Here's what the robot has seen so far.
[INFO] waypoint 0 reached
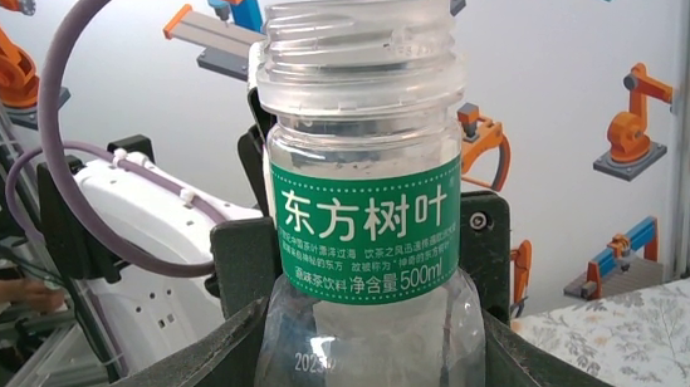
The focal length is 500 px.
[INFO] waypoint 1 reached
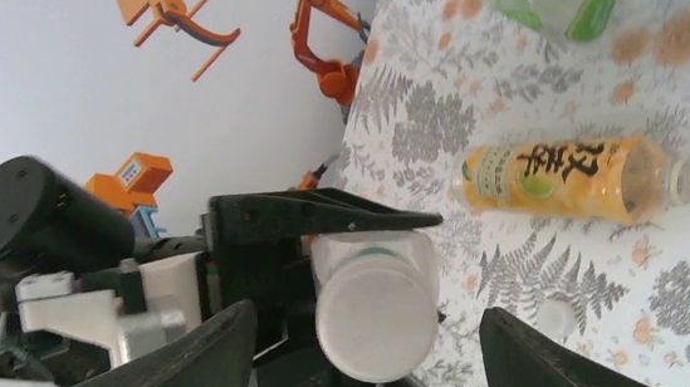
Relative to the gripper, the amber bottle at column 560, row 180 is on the right.
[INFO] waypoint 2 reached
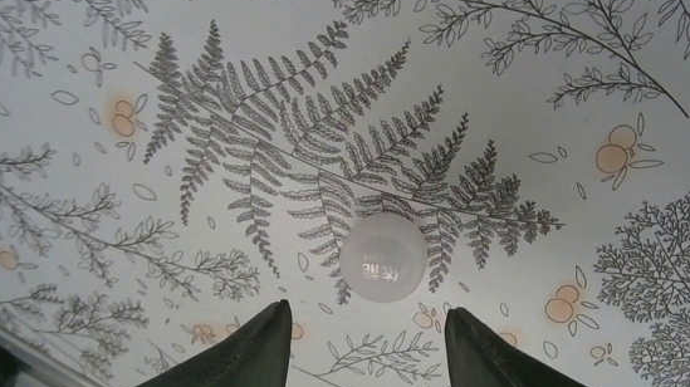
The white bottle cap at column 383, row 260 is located 0.047 m from the end effector's fingertips.
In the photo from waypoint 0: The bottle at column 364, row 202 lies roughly 0.062 m from the fingertips.
